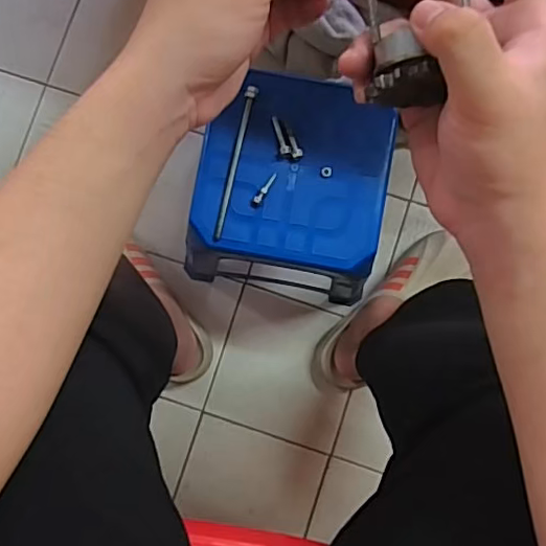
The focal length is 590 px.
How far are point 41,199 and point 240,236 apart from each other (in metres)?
0.39

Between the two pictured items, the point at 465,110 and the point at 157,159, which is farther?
the point at 157,159

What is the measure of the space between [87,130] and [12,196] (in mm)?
49

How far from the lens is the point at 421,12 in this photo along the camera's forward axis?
0.26 m

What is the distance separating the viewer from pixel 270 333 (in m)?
0.91

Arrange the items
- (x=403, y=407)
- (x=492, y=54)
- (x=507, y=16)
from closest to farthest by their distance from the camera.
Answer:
(x=492, y=54)
(x=507, y=16)
(x=403, y=407)

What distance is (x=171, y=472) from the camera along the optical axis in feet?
2.92

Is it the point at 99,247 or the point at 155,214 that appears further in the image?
the point at 155,214

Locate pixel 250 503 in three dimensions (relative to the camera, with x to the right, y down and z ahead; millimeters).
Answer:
(-35, 341, 897)

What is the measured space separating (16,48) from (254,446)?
0.76m

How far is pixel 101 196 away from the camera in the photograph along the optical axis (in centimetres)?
29.4

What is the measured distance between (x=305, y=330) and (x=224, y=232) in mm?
300

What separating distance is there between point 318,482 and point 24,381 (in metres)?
0.69

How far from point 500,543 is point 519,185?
8.64 inches

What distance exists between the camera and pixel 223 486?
0.90 m

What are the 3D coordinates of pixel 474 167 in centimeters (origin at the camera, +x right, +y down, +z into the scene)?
(9.2, -4.9, 27.2)

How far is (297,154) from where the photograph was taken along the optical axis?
0.66 meters

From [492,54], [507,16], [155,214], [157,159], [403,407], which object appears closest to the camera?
[492,54]

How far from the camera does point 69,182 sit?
0.28 m

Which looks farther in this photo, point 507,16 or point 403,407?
point 403,407

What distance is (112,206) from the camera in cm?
30.2

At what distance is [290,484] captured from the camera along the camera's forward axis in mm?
896

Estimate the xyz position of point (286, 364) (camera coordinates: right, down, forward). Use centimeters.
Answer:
(1.8, 13.7, 90.8)
